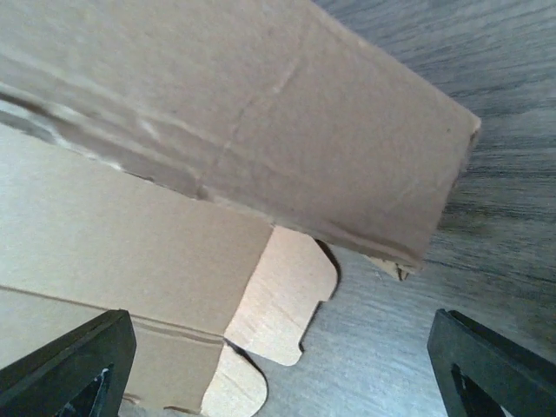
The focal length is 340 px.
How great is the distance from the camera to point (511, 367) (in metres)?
0.063

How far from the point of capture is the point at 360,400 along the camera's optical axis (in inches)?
5.65

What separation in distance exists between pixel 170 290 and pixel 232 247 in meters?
0.044

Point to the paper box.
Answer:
[217,131]

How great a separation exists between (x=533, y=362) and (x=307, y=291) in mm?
115

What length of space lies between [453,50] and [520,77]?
0.030 m

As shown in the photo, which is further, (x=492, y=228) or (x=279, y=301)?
(x=279, y=301)

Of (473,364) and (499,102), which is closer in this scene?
(473,364)

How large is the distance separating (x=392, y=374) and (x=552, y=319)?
60mm

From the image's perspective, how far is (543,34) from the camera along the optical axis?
0.120 m

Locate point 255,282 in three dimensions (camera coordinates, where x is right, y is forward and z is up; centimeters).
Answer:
(-1.2, 19.9, -4.4)

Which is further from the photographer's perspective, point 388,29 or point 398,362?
point 388,29

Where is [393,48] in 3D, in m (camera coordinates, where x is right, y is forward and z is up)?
(0.057, 0.162, 0.077)

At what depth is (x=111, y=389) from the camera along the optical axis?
0.083 metres

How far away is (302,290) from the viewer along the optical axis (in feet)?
0.571

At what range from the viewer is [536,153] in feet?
0.379

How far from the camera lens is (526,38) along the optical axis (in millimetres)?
124

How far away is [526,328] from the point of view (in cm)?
10.9
